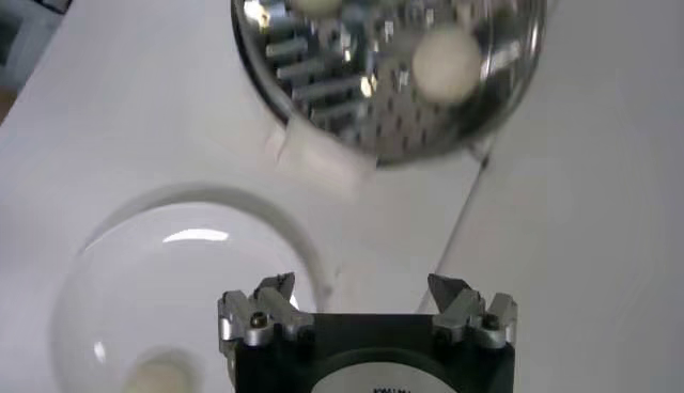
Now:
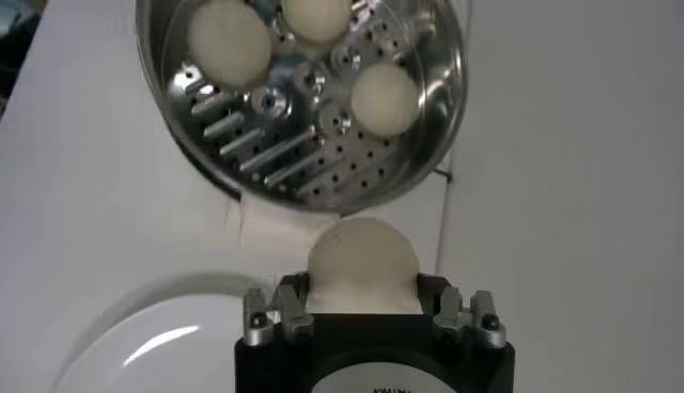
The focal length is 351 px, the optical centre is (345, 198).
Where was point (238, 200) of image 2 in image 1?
[285, 124]
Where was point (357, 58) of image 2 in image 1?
[431, 16]
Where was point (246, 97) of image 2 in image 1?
[313, 25]
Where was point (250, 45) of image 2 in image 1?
out of view
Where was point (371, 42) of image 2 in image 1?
[449, 5]
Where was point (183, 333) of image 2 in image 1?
[199, 236]
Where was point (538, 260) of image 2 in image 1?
[544, 265]
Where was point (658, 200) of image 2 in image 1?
out of view
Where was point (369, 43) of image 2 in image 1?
[447, 5]
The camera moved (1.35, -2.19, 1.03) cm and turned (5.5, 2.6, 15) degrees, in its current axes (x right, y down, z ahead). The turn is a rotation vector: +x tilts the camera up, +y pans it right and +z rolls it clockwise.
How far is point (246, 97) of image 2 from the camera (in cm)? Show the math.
Match in image 1: (313, 25)
Lens distortion: small
Corrected for the turn = (313, 25) rotated by (-5.5, -2.6, -15) degrees = (261, 79)
Shift in y = 79 - 97 = -18 px
Pixels from centre = 79 - 198 = -119 px
Depth = (focal length · move down - pixels from centre · move ahead) / shift = (351 · (-2.19) - (-119) · 1.03) / (-18) = (-768.69 - (-122.57)) / (-18) = -646.12 / (-18) = 35.9 cm
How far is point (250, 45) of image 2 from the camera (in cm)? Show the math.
Match in image 1: out of view, so can't triangulate
Depth ≈ 32.6 cm
